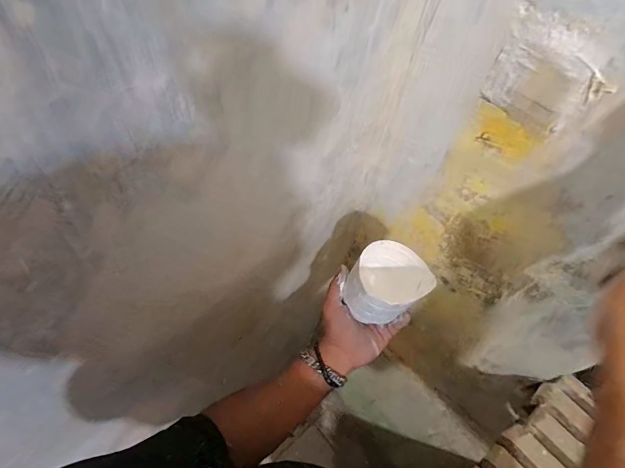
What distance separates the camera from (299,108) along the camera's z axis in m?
0.330

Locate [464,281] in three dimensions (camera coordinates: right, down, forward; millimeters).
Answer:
(227, 71, 549)

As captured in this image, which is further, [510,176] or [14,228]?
[510,176]

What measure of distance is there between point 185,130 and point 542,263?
0.419 metres

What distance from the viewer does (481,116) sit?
0.397 meters

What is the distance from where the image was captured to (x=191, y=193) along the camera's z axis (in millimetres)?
307

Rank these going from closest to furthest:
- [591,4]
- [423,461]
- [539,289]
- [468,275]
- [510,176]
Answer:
[591,4], [510,176], [539,289], [468,275], [423,461]

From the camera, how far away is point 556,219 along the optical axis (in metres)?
0.395

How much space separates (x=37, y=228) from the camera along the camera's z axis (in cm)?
22.2

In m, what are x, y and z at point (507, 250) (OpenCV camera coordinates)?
(0.245, 0.021, 0.464)

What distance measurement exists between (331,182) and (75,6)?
0.367 meters

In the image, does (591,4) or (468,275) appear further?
(468,275)

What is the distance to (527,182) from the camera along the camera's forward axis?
397 mm

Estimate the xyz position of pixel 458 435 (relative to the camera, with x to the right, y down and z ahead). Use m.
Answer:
(0.354, 0.490, 0.882)

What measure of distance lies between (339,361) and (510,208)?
281 mm

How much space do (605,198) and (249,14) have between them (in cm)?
35.1

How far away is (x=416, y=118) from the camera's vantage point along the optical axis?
45.4 centimetres

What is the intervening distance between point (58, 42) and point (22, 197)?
0.293 feet

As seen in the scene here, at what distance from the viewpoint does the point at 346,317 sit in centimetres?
48.5

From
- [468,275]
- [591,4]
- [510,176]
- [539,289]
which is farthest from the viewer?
[468,275]

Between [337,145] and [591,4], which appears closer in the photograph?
[591,4]

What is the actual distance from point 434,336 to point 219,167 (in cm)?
55.6

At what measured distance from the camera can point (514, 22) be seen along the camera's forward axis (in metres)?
0.326
